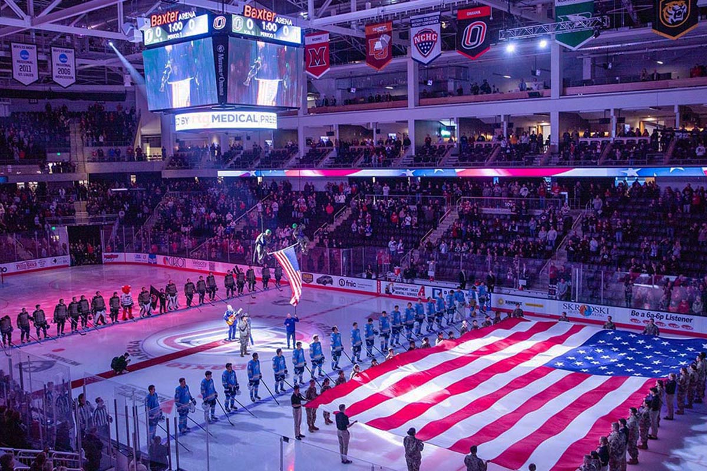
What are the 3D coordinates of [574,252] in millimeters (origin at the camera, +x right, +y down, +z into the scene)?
(8771, 666, 27594)

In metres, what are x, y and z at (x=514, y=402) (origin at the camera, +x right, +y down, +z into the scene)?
(3.50, 3.64, 15.16)

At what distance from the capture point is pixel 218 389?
1852 cm

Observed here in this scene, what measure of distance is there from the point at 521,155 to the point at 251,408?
901 inches

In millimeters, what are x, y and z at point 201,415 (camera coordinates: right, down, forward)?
(-3091, 3653, 14125)

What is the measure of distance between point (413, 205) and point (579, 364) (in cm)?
1964

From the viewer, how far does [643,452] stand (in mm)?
13828

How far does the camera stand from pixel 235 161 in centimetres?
4834

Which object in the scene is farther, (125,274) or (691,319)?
(125,274)

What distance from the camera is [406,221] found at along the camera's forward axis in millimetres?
34344

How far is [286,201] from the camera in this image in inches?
1629

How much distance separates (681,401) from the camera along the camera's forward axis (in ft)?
51.4

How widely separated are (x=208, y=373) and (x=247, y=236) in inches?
879

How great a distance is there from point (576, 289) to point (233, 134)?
34.2 metres

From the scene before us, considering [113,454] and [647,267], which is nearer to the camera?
[113,454]

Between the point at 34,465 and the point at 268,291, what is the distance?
22504 millimetres

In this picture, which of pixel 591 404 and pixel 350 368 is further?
pixel 350 368

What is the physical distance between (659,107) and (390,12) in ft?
48.1

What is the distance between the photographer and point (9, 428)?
41.9 feet

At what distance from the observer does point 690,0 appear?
2094cm

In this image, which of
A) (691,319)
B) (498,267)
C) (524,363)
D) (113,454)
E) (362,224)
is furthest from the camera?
(362,224)

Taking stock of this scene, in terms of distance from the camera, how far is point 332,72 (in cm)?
4772

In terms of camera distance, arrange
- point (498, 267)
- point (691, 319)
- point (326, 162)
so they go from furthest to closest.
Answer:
point (326, 162)
point (498, 267)
point (691, 319)
